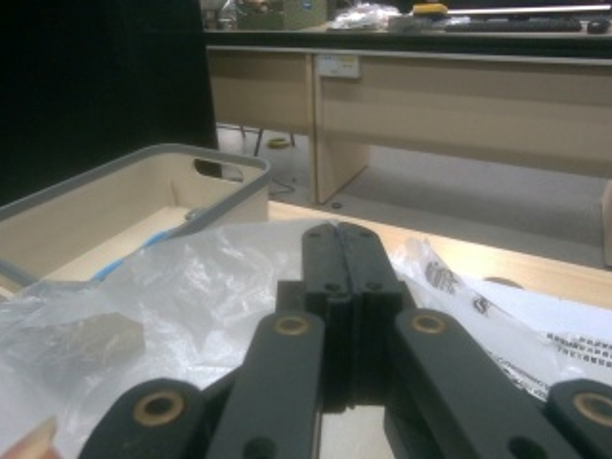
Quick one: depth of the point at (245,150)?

2.72 m

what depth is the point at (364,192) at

2.15 m

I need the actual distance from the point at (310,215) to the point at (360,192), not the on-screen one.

1.62 m

